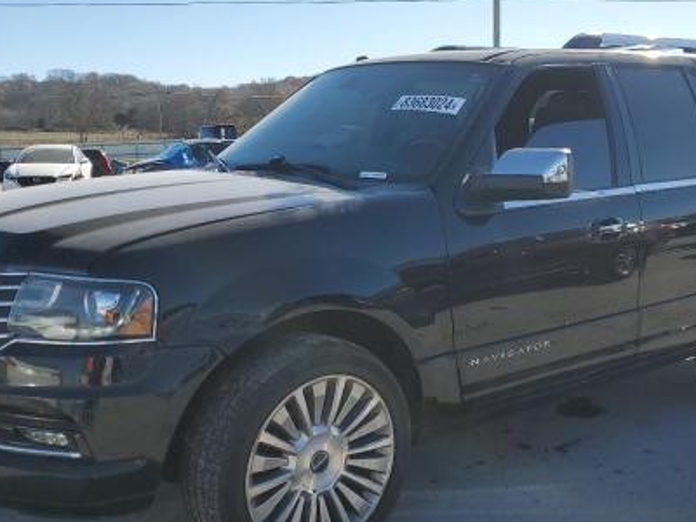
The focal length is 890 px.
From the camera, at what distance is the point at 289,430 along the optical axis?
10.4 feet

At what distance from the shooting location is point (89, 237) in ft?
9.71

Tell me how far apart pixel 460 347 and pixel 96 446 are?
4.85ft

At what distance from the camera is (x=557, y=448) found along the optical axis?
456 cm

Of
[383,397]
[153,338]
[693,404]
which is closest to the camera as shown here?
[153,338]

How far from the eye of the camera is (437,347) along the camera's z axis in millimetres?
3501

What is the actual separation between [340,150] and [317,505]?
1.59 m

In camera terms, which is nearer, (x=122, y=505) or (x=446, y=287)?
(x=122, y=505)

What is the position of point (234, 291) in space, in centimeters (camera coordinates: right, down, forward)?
(-38, 10, 296)

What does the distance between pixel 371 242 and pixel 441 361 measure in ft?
1.97

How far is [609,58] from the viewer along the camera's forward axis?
439 cm

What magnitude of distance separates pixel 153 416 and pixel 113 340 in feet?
0.91

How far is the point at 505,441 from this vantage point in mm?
4682

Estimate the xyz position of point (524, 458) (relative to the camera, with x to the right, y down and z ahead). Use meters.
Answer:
(0.89, 1.00, 4.43)

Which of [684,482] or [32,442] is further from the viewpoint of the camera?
[684,482]

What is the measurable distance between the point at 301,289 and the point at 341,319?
315 millimetres

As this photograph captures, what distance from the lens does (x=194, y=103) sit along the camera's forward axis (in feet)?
256

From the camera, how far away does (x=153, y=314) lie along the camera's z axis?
2.84 m

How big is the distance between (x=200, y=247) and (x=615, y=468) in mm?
2470

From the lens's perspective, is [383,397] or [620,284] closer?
[383,397]

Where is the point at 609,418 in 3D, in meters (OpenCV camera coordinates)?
(1.51, 0.91, 5.01)

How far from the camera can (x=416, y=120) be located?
12.8 ft

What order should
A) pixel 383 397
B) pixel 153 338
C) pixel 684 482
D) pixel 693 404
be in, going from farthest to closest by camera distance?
pixel 693 404 > pixel 684 482 > pixel 383 397 > pixel 153 338
